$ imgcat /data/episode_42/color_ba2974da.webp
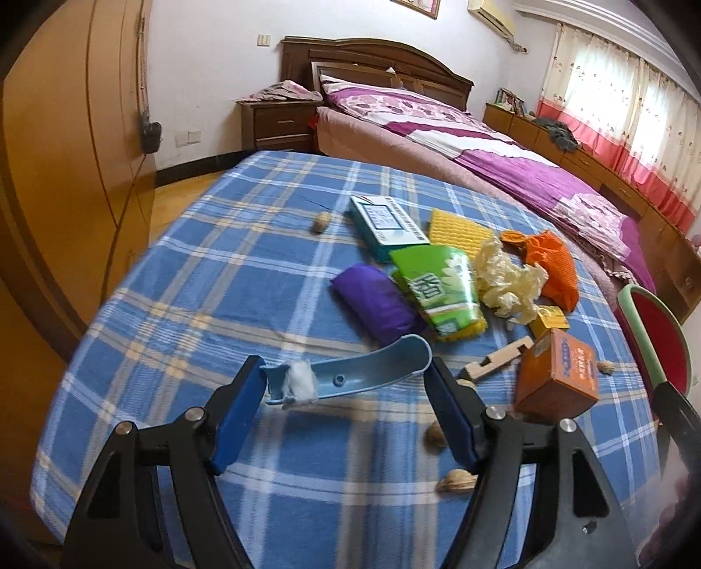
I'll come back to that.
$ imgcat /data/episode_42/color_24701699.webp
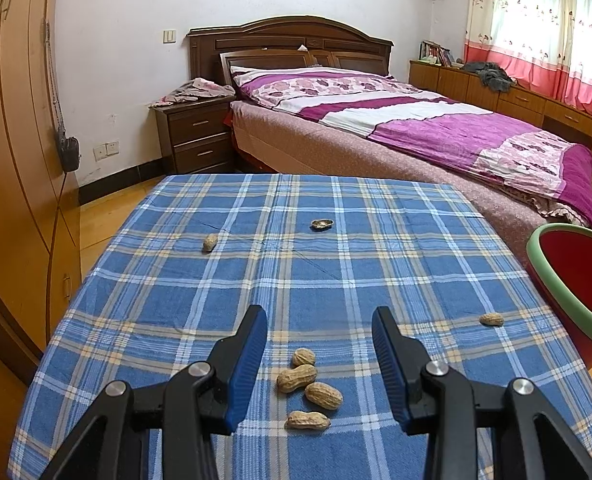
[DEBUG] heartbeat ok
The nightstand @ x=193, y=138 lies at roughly 1613 mm from the camera.
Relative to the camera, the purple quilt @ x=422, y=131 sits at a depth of 954 mm.
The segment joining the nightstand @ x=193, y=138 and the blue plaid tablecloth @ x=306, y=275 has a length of 1573 mm.
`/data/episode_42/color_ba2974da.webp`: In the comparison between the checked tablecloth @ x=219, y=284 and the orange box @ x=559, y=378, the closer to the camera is the orange box.
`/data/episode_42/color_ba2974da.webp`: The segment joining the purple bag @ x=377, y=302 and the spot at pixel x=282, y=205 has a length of 170 mm.
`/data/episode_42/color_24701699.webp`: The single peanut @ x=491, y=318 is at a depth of 246 mm.
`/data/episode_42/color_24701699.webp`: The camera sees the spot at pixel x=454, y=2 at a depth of 2345 mm.
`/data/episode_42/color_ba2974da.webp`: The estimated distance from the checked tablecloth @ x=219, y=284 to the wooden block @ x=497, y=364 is 208 mm.
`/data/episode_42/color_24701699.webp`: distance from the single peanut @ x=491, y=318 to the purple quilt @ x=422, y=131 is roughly 894 mm
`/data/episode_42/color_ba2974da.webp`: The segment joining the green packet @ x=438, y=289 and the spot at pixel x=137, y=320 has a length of 206 mm.
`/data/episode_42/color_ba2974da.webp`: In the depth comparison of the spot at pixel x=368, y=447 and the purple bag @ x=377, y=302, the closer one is the spot at pixel x=368, y=447.
